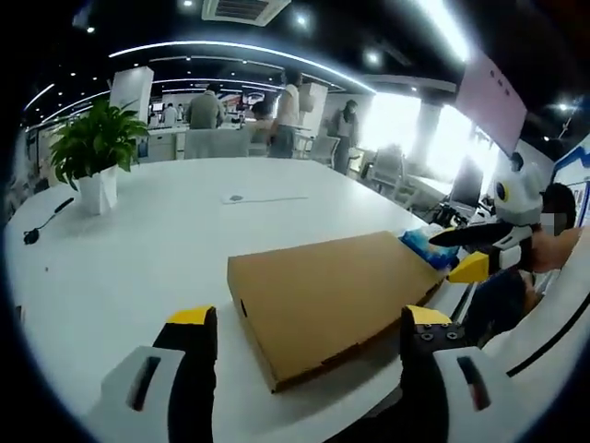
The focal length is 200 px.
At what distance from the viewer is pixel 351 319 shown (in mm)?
182

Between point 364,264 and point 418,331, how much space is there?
0.194m

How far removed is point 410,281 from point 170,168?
982 millimetres

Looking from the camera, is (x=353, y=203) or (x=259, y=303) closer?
(x=259, y=303)

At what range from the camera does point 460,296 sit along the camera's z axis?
1.157ft

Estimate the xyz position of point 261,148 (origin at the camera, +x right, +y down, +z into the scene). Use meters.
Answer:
(-0.591, -1.052, 2.479)

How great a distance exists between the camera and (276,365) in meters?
0.128

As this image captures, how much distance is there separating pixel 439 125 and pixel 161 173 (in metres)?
4.692

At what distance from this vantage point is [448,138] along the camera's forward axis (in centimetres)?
296.2

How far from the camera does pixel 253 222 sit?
47.7 cm

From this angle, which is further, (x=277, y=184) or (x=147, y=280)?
(x=277, y=184)

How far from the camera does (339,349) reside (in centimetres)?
15.0

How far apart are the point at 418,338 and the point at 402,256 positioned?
0.258m

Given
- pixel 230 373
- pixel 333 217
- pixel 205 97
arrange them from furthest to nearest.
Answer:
pixel 205 97, pixel 333 217, pixel 230 373

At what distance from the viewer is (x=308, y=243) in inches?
17.61

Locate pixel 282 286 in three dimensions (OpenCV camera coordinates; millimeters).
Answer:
(-24, 66, 205)

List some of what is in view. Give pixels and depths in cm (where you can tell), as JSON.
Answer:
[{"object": "black cable", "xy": [46, 221]}, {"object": "potted plant", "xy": [92, 152]}, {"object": "flat brown cardboard shoe box", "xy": [323, 295], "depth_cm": 20.5}, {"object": "white table", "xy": [157, 249], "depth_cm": 31.5}]

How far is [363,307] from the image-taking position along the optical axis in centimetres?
19.8
